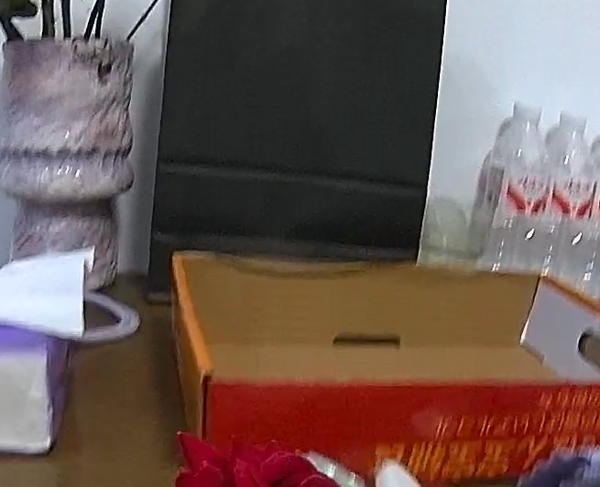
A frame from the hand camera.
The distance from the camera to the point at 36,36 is 568 mm.
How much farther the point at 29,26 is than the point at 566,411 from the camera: 212 mm.
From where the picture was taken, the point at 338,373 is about 499 mm away.
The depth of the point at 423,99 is 620 mm.
